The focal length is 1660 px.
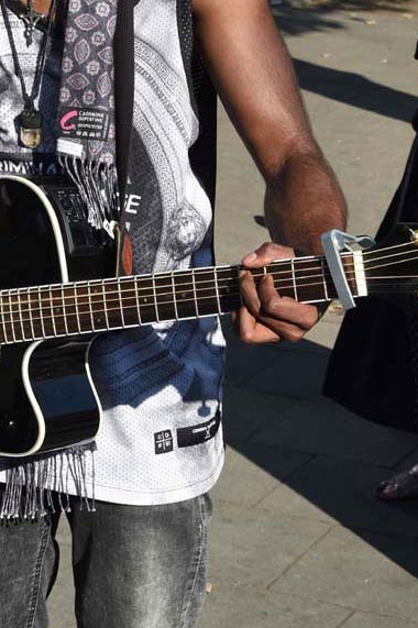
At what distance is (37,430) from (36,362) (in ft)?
0.35

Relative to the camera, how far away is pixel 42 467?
8.20 feet

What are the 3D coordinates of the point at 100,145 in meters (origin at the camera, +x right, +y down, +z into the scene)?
(-0.16, -0.25, 2.46)

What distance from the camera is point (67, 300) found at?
2.43 m

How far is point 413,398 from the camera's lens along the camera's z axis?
4682 mm

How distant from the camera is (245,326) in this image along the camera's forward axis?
7.52 ft

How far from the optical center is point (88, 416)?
2441mm

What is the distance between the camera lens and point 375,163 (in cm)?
788

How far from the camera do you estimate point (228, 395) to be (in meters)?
5.49

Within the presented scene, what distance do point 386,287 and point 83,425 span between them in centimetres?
49

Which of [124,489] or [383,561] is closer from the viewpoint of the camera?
[124,489]

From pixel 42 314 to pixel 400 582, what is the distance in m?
2.18

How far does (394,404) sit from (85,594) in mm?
2263

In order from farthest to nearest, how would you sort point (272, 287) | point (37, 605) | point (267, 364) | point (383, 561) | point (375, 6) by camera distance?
point (375, 6) → point (267, 364) → point (383, 561) → point (37, 605) → point (272, 287)

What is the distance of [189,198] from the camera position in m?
2.53

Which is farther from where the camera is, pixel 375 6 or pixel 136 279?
pixel 375 6

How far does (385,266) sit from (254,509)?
99.7 inches

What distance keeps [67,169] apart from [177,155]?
17 cm

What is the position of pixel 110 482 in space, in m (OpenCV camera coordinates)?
(-0.15, 0.25, 2.48)

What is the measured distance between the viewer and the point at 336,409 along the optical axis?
214 inches

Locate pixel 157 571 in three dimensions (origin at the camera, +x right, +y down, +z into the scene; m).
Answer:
(-0.08, 0.39, 2.52)

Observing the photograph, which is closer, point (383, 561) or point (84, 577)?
point (84, 577)

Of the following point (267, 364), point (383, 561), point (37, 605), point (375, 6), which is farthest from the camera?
point (375, 6)
